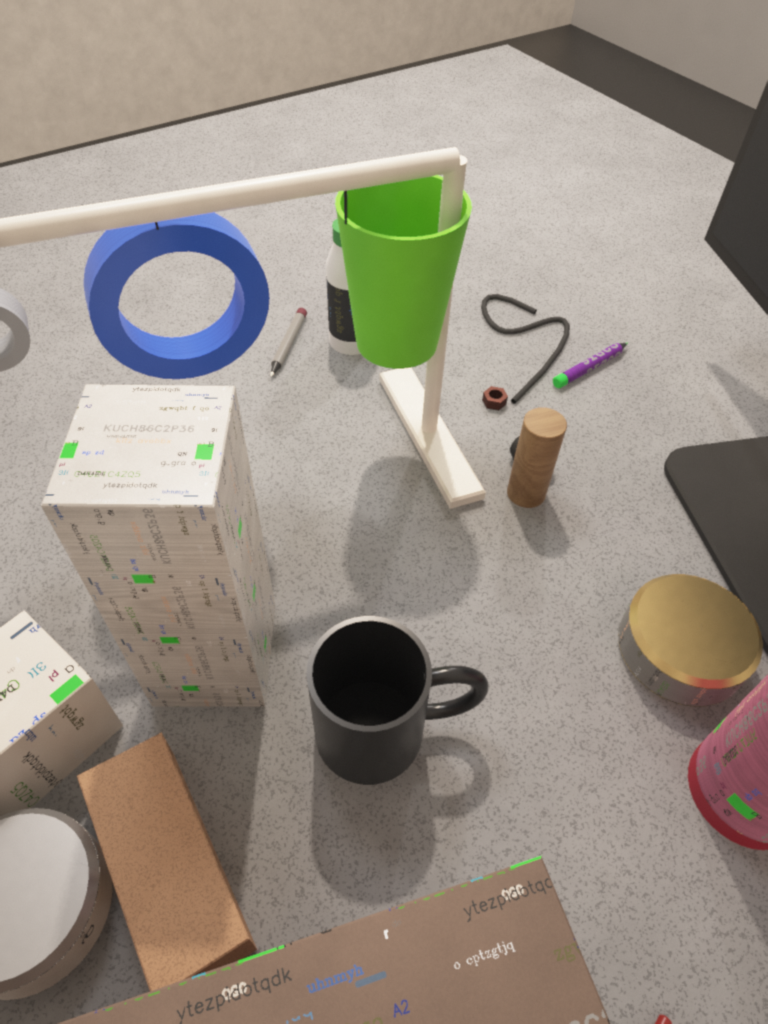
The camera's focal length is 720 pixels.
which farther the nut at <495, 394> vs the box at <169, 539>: the nut
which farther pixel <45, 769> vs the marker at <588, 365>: the marker at <588, 365>
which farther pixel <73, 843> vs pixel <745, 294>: pixel <745, 294>
